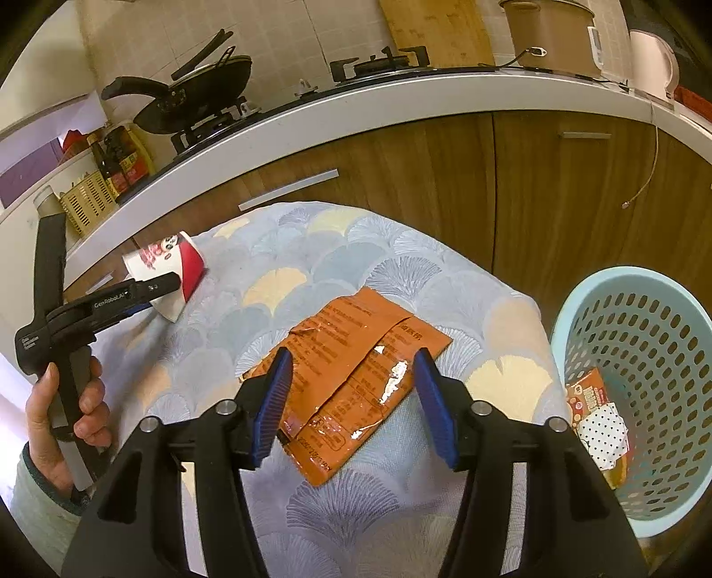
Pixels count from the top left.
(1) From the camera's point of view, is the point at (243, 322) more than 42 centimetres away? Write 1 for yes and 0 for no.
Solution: 0
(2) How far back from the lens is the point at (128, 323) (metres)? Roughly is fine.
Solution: approximately 0.25 metres
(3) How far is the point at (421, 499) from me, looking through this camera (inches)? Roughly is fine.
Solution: approximately 4 inches
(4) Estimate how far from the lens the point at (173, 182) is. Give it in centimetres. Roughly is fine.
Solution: approximately 29 centimetres
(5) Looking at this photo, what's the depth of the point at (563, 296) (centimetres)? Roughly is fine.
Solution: approximately 56 centimetres
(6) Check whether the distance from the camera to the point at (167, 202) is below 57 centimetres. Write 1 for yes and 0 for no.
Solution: 1
